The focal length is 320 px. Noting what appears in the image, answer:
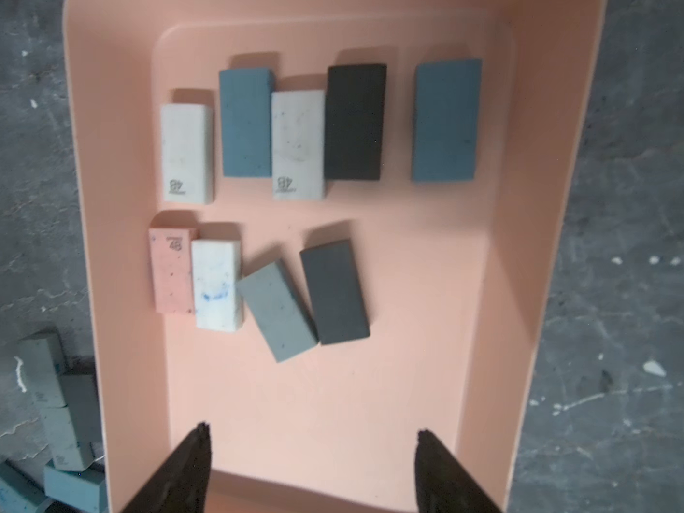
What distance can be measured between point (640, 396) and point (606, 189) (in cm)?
9.2

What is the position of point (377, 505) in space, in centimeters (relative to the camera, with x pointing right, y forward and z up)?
(1.9, 18.7, -13.3)

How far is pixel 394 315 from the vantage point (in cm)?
16.6

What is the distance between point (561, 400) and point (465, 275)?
0.244 ft

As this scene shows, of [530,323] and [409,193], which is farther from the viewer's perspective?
[409,193]

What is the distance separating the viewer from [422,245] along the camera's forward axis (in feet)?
0.52

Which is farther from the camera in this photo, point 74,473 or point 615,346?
point 74,473

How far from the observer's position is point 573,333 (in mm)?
160

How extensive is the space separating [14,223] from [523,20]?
0.945ft

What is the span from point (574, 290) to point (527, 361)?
0.175 feet

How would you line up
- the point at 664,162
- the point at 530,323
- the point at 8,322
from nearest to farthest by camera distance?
the point at 530,323, the point at 664,162, the point at 8,322

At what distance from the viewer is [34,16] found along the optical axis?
162 millimetres

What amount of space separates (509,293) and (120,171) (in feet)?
0.59

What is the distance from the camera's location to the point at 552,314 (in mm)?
159

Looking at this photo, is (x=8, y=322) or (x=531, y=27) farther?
(x=8, y=322)

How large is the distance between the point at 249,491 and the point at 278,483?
21mm

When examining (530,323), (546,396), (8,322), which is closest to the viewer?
(530,323)

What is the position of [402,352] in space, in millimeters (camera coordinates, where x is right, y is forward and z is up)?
(30, 169, -46)

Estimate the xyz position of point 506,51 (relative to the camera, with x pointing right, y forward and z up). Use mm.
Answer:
(67, 142, 79)

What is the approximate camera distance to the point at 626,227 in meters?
0.15

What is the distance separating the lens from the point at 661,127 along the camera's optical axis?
14.4 cm

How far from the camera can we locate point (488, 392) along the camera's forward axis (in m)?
0.15

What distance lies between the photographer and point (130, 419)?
0.556ft
